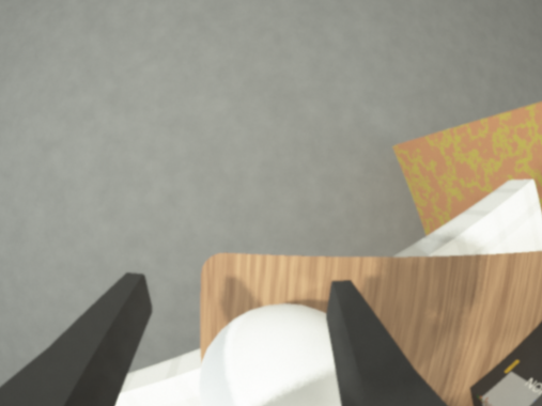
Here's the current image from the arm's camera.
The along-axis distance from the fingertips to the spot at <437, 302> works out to 5 centimetres.
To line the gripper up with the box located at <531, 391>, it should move 18 centimetres to the right and 10 centimetres down.
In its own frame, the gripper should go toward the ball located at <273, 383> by 1 centimetre to the right and 2 centimetres down.
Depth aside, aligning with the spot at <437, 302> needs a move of 11 centimetres to the right and 5 centimetres down.
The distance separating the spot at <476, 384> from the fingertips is 20 centimetres.
